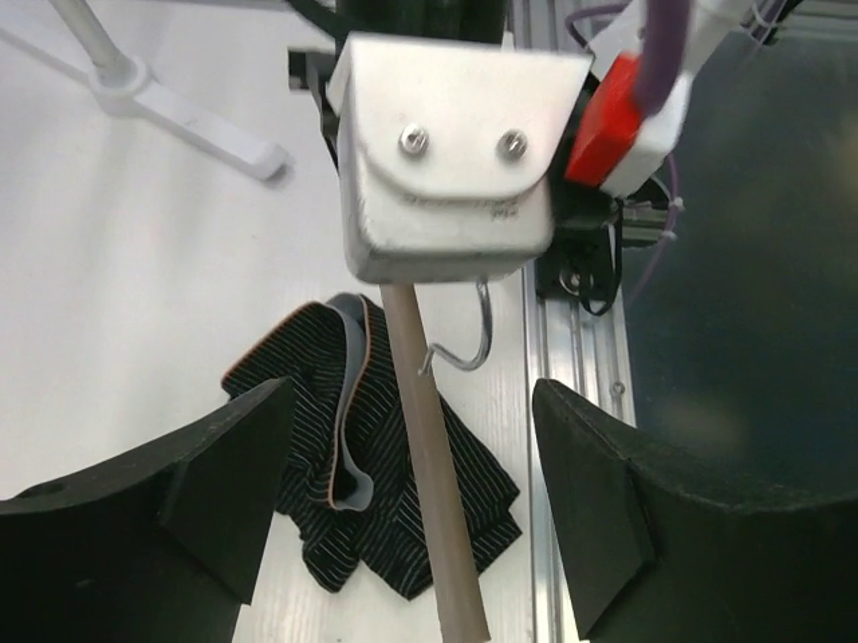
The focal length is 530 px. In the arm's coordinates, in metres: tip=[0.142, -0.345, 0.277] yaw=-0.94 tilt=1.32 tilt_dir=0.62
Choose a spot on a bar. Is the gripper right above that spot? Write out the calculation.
Bar: pixel (413, 415)
Where the gripper would land: (410, 431)
Error right in the picture ≈ 0.001 m
Error up in the picture ≈ 0.007 m
Picture right, in the arm's axes = (cos(yaw), sin(yaw)) = (cos(-0.94), sin(-0.94)) = (0.590, -0.808)
Picture up, in the arm's axes = (-sin(yaw), cos(yaw)) = (0.808, 0.590)
Move = error right · picture right + error up · picture up = 0.001 · (0.590, -0.808) + 0.007 · (0.808, 0.590) = (0.006, 0.003) m
New position = tip + move = (0.142, -0.345) + (0.006, 0.003) = (0.148, -0.342) m
Length of the move = √(0.006² + 0.003²) = 0.007 m
Lined up (within 0.02 m)? 0.007 < 0.02, so yes
